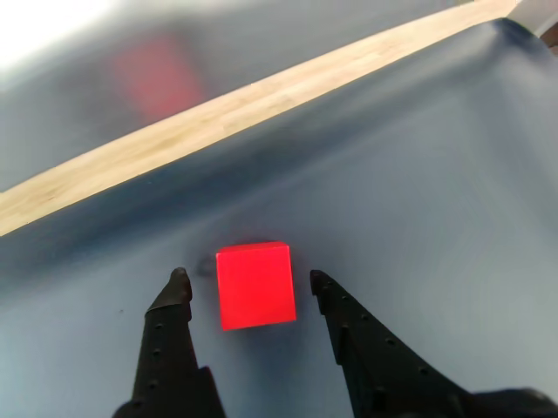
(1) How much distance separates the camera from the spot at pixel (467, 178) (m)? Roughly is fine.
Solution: About 0.14 meters
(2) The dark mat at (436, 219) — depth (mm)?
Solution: About 138 millimeters
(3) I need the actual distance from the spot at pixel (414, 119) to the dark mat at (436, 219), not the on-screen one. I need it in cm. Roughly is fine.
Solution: About 7 centimeters
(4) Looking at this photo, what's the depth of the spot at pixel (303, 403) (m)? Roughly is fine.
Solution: About 0.13 meters
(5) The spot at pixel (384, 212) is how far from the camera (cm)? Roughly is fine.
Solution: About 14 centimeters
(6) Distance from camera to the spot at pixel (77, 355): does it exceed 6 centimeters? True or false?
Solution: True
